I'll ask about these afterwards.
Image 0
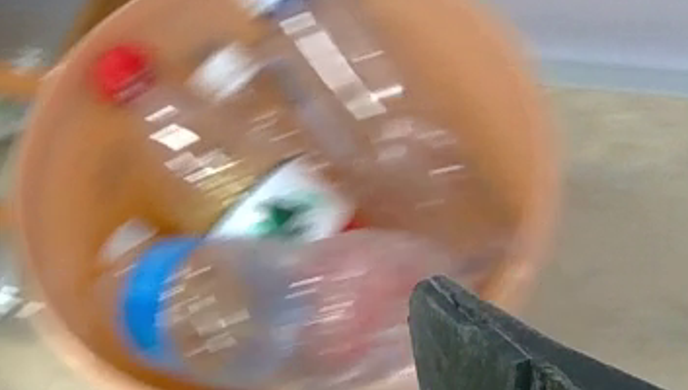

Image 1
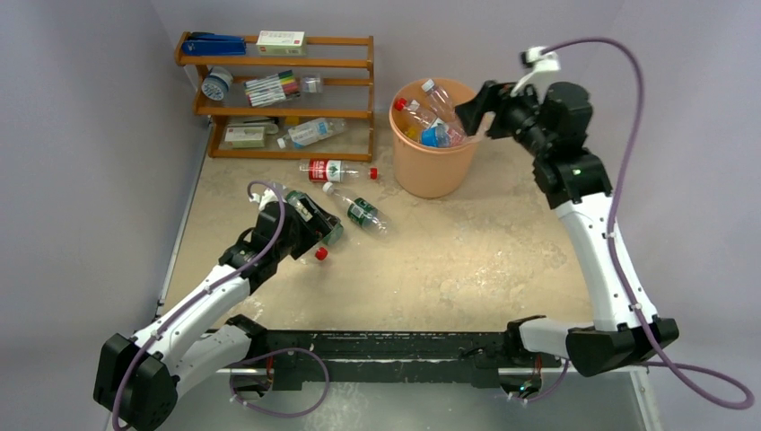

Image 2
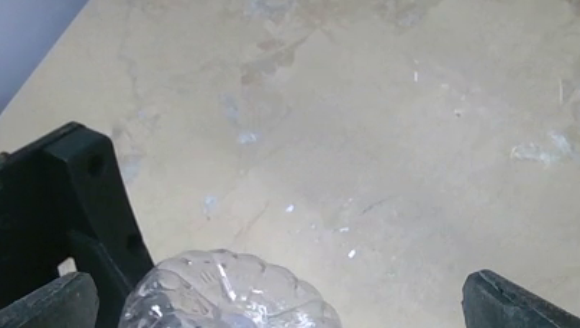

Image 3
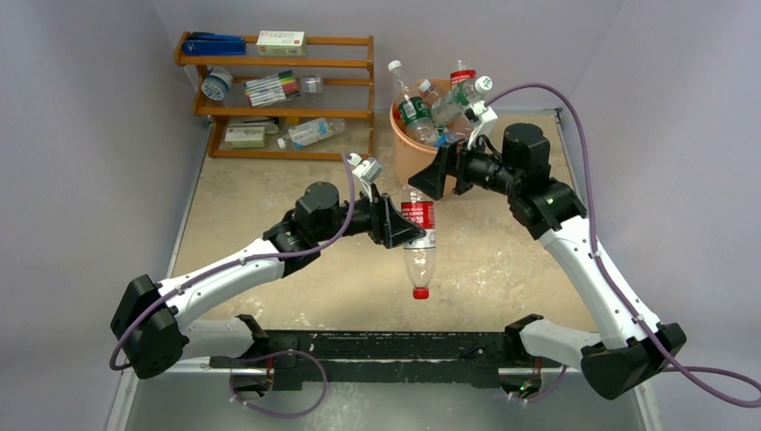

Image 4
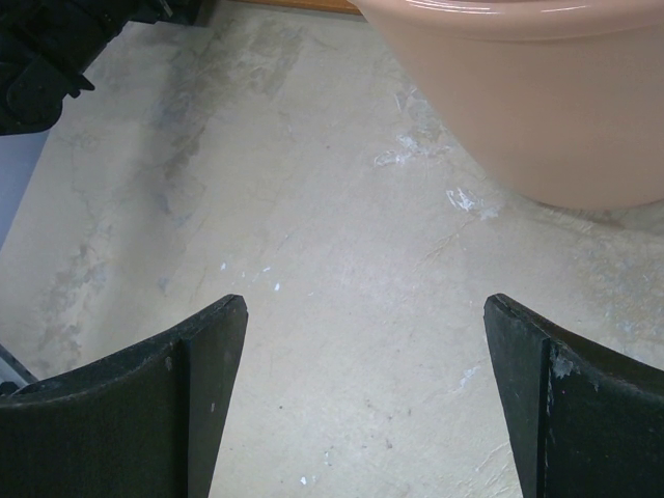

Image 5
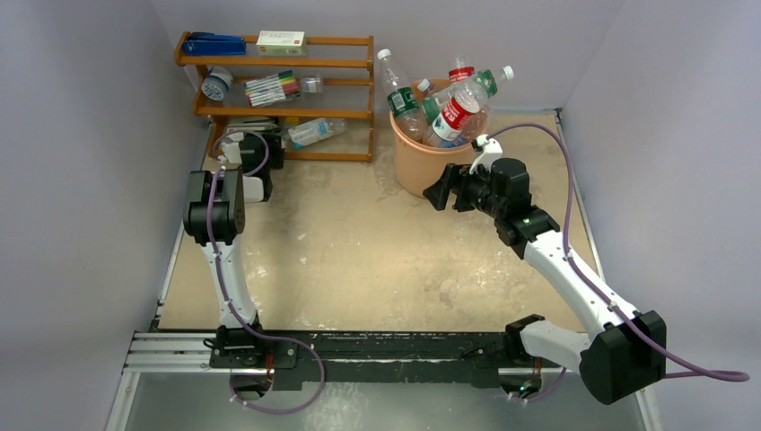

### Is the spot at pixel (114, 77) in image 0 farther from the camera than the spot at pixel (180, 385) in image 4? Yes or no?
Yes

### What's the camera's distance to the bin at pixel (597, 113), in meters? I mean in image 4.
0.150 m

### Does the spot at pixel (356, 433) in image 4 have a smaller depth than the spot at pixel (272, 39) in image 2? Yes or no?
Yes

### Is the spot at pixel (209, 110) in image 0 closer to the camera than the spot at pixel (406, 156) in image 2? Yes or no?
Yes

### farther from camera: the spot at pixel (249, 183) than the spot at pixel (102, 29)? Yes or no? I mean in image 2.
No

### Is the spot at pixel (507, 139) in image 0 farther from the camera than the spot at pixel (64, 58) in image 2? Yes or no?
No

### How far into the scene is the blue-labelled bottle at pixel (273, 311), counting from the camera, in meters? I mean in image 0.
0.345 m

